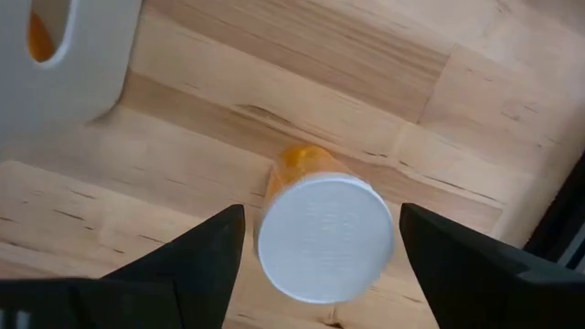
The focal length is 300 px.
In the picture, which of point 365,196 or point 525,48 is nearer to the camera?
point 365,196

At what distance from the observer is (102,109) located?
0.459 feet

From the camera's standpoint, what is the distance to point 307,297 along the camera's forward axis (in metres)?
0.097

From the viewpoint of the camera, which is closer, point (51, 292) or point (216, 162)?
point (51, 292)

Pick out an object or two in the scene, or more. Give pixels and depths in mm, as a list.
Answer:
- white cap (325,235): 92 mm

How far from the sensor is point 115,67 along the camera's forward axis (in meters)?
0.136

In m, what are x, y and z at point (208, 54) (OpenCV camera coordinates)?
(-0.042, -0.052, 0.138)

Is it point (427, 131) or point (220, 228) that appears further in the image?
point (427, 131)

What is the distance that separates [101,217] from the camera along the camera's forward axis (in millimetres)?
154

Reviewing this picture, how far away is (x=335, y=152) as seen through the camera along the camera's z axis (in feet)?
0.514

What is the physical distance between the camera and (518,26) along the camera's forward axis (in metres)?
0.149

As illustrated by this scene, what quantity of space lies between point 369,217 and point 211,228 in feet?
0.155

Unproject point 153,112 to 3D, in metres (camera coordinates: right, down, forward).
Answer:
(-0.070, -0.025, 0.143)

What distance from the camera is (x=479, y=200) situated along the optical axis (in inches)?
6.82

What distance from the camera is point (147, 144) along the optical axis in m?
0.146

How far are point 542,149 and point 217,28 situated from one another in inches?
7.44

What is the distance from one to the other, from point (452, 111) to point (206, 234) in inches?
5.54

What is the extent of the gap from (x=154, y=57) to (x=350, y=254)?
122 mm
